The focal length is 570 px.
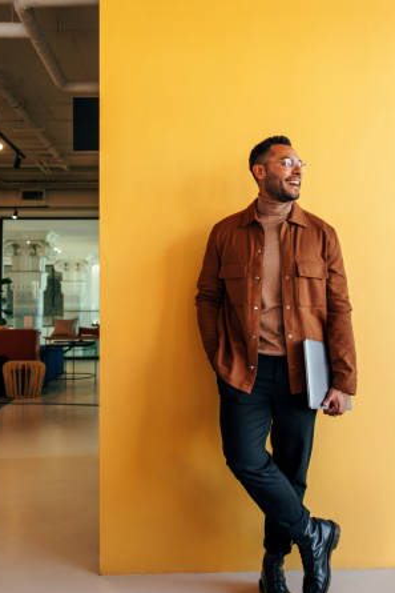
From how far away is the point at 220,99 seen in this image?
2.59m

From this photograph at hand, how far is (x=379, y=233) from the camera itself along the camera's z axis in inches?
104

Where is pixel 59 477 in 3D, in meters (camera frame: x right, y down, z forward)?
(-0.95, 1.23, 3.99)

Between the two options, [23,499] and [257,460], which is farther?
[23,499]

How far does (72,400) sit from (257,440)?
17.7 feet

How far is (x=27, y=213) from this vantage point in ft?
41.4

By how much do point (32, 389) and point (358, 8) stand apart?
6.01 metres

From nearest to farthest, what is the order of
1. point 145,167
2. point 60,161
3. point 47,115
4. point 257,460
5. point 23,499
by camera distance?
point 257,460 < point 145,167 < point 23,499 < point 47,115 < point 60,161

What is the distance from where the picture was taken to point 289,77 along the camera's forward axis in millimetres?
2601

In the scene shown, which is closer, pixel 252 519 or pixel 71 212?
pixel 252 519

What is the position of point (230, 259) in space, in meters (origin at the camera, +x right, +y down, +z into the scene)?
(0.13, -0.15, 2.31)

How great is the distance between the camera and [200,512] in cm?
260

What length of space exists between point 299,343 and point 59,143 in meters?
8.55

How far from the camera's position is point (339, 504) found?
8.57ft

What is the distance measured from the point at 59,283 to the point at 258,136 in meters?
10.8

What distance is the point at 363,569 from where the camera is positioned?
103 inches

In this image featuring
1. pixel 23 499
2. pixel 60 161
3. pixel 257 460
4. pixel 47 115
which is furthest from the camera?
pixel 60 161

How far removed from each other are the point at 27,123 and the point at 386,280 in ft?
23.7

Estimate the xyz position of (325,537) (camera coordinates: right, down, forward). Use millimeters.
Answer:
(499, 939, 2320)

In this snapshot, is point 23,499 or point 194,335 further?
point 23,499

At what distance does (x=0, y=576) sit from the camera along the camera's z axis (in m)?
2.53

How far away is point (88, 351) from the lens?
1289 centimetres

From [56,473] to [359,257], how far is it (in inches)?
105
